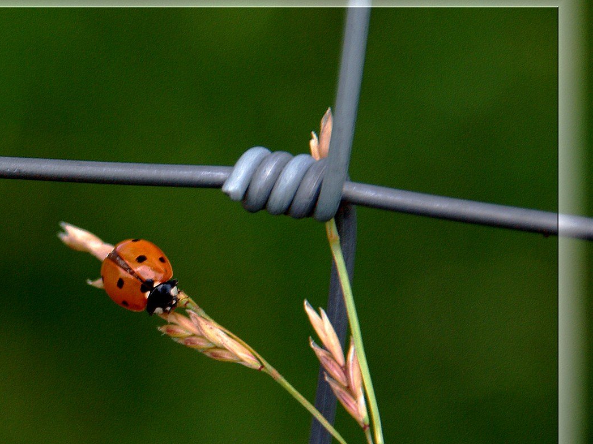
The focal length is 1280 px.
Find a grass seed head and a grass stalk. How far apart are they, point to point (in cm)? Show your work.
Grass seed head: at (339, 367), depth ≈ 10.7 cm
Grass stalk: at (291, 391), depth ≈ 10.6 cm
Difference across the image ≈ 0.5 cm
Depth difference = 10.7 - 10.6 = 0.1 cm
Straight-line distance = sqrt(difference across the image^2 + depth difference^2) = sqrt(0.5^2 + 0.1^2) = 0.5 cm
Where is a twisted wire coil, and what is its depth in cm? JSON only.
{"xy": [278, 182], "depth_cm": 10.9}
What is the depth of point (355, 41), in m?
0.102
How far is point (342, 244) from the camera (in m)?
0.111
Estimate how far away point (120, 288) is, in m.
0.140
